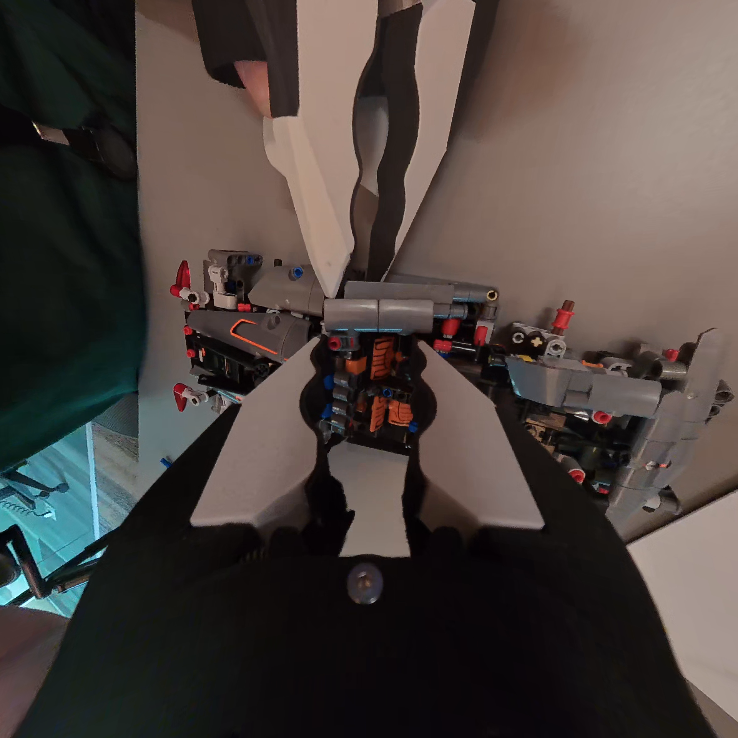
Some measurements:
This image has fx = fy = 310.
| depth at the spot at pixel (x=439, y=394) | 4 inches. |
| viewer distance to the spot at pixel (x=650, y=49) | 5 inches. |
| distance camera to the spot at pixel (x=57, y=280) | 8 inches. |
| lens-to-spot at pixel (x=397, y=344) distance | 6 inches. |
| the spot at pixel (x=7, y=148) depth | 7 inches. |
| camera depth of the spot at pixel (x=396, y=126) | 5 inches. |
